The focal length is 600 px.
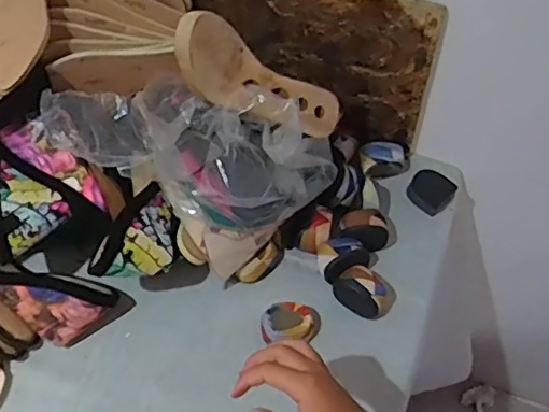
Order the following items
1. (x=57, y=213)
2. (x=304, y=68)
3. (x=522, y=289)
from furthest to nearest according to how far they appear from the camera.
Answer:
(x=522, y=289)
(x=304, y=68)
(x=57, y=213)

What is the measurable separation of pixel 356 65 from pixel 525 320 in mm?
670

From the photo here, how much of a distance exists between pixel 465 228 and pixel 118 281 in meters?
0.553

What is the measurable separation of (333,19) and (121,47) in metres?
0.254

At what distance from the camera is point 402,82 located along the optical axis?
2.489 ft

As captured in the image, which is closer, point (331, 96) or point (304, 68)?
point (331, 96)

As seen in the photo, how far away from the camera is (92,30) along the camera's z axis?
739 mm

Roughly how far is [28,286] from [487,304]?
0.806 metres

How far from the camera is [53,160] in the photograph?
0.715 meters

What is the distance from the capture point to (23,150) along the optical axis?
0.699m

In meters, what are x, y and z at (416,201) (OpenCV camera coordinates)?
(0.195, -0.006, 0.823)

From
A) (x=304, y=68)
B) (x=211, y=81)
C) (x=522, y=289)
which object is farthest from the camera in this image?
(x=522, y=289)

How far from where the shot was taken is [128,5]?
75.8 cm

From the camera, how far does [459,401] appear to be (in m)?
1.429

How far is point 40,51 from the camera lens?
68.6cm

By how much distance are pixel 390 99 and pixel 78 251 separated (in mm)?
453

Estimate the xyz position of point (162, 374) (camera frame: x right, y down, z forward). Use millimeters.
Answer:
(-133, 200, 712)

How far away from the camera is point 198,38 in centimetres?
60.8

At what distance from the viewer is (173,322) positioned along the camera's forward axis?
75.1 cm

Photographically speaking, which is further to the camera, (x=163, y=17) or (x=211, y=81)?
(x=163, y=17)

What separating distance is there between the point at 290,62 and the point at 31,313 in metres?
0.457

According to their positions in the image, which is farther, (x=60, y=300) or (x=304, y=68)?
(x=304, y=68)

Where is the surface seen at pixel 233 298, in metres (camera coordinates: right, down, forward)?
(-0.053, 0.118, 0.769)
